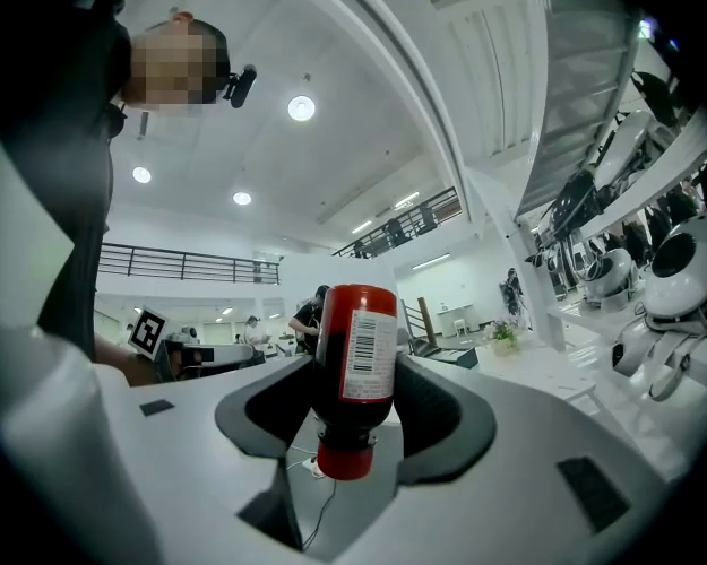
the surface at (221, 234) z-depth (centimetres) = 482.3
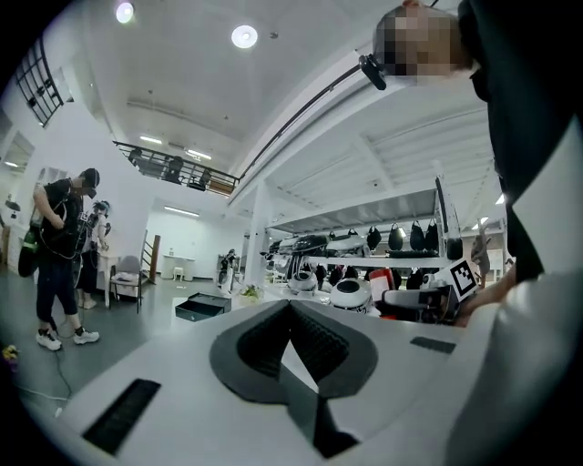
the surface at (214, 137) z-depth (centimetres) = 470.4
